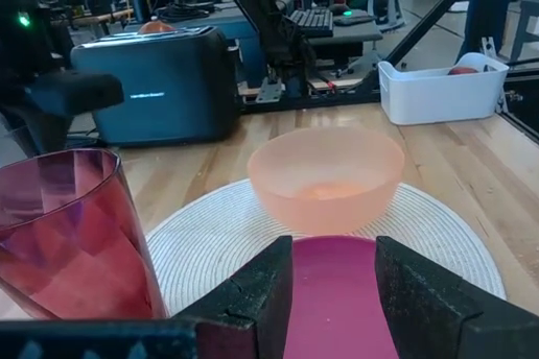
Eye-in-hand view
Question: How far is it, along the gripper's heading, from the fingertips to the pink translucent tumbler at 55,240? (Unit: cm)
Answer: 5.4 centimetres

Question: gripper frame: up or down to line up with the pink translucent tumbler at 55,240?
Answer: down

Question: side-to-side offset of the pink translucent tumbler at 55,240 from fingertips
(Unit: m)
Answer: left 0.136 metres

